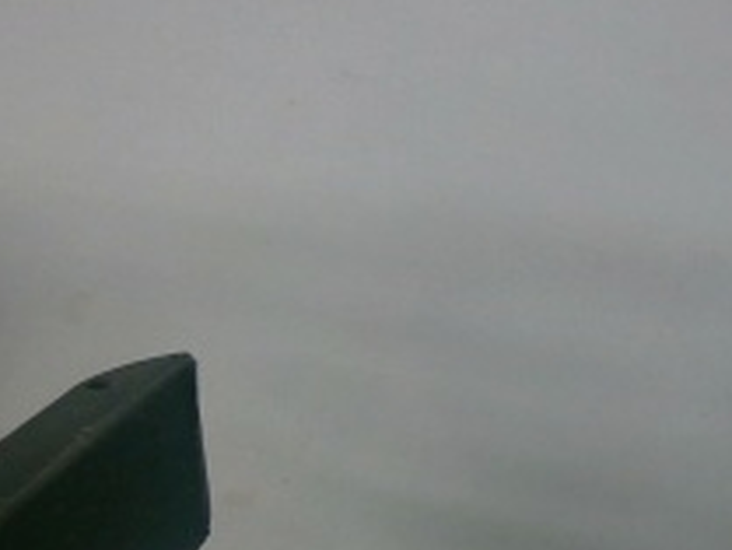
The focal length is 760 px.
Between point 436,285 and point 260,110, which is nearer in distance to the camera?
point 436,285

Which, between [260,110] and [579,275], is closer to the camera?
[579,275]

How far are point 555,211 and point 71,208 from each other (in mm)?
107

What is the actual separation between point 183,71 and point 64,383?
0.080 meters

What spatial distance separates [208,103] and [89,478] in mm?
131

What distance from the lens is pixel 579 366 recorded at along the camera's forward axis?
0.132 meters

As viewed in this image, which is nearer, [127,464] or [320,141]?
[127,464]

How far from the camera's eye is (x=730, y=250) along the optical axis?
0.443 feet

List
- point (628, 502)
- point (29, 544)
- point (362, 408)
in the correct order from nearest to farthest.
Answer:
point (29, 544) → point (628, 502) → point (362, 408)

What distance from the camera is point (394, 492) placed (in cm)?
13.0

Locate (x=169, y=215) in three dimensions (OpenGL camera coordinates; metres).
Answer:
(-0.041, 0.012, -0.174)

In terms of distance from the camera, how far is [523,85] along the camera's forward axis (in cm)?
16.7

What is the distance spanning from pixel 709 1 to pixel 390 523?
13.3 cm

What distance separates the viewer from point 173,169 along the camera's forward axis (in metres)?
0.181

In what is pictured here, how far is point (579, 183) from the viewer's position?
151 millimetres

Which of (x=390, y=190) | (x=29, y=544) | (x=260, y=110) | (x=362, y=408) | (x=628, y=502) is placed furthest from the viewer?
(x=260, y=110)

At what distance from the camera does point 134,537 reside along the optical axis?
3.03 inches

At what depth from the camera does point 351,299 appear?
152mm

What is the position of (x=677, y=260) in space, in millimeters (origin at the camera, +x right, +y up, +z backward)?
(59, 3, -137)

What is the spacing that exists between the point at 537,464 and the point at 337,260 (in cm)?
5.8

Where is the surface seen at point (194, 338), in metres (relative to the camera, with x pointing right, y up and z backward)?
(-0.033, -0.013, -0.157)

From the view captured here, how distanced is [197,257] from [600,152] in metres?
0.086

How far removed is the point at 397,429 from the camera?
0.136 m
